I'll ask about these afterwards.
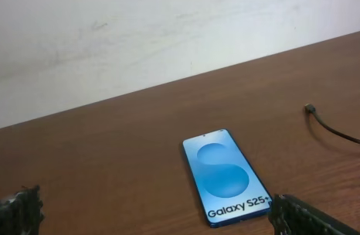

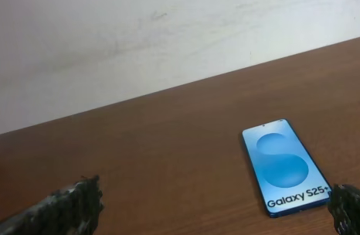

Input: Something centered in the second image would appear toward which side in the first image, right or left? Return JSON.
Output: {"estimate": "left"}
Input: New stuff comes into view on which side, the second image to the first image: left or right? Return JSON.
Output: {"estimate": "right"}
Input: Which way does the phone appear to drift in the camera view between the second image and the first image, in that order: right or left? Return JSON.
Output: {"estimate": "left"}
